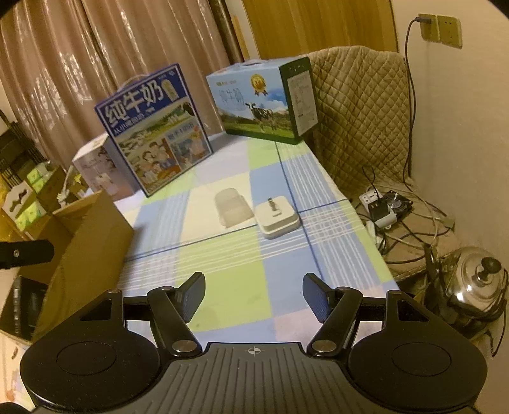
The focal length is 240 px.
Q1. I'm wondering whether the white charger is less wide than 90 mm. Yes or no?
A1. yes

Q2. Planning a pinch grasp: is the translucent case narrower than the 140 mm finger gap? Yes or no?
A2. yes

